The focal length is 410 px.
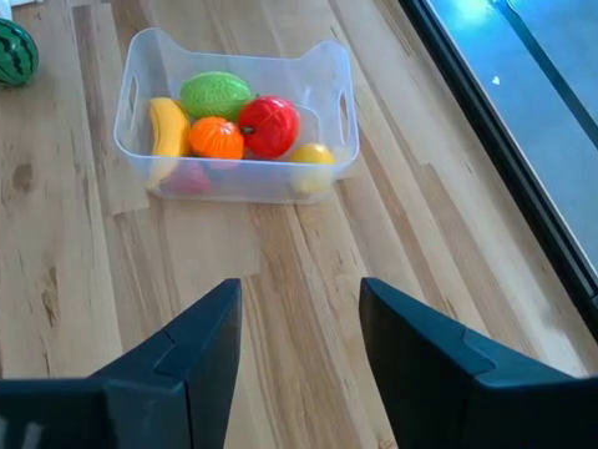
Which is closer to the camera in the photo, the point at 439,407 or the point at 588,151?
the point at 439,407

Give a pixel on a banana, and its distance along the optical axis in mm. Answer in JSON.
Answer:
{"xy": [168, 131], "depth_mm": 367}

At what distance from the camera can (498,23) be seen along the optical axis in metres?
1.90

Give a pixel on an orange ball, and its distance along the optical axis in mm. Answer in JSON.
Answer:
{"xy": [216, 137], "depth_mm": 365}

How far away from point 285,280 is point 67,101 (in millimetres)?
295

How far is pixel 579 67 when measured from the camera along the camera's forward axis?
1.89 m

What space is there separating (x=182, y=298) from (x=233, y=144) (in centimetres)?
14.8

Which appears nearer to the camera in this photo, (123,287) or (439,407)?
(439,407)

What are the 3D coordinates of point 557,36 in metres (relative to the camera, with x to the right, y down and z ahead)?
(1.184, -0.864, 1.952)

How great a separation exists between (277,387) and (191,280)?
11.5 centimetres

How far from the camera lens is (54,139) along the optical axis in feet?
1.25

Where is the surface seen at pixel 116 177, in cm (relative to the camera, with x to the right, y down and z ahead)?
(-17.6, -4.5, 37.5)

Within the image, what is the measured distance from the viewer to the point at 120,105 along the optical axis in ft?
1.05

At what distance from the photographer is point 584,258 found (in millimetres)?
419

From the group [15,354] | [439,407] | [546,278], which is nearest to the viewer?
[439,407]

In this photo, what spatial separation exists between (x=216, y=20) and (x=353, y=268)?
350 millimetres

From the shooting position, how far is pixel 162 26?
0.47 meters

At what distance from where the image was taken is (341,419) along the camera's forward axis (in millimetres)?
322

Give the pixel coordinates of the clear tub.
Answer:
(236,187)

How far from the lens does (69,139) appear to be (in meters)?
0.38
